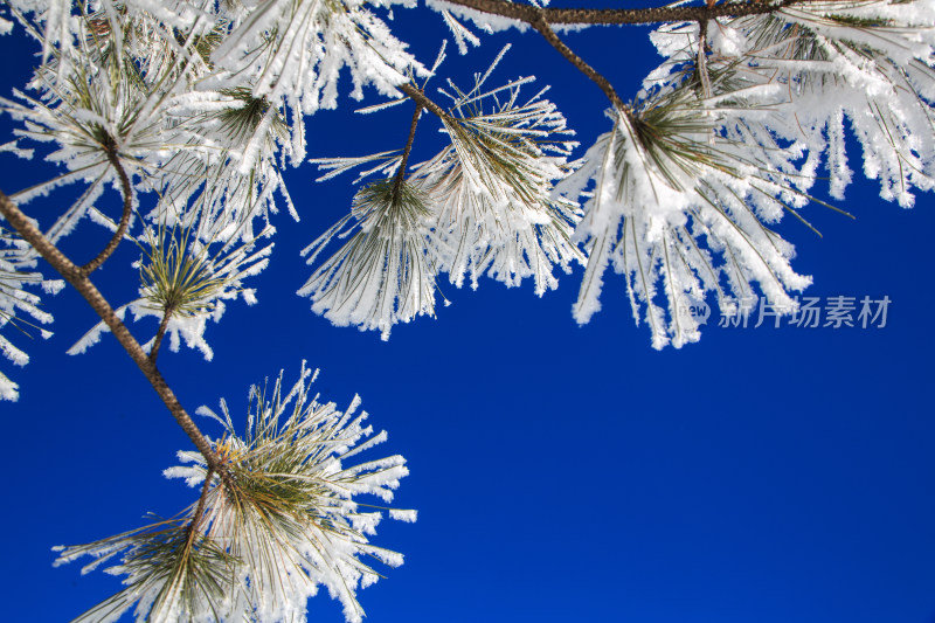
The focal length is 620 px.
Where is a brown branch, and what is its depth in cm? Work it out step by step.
Location: (126, 209)
Opposite edges: (96, 269), (116, 144)
Apparent span = √((116 - 96)² + (269 - 144)²) = 127 px
Physical span ≈ 7.5 cm
Depth = focal length · physical span / apparent span = 620 · 7.5 / 127 = 36.6 cm
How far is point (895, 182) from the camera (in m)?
0.367
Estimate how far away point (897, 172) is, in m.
0.359
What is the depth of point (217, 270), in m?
0.487
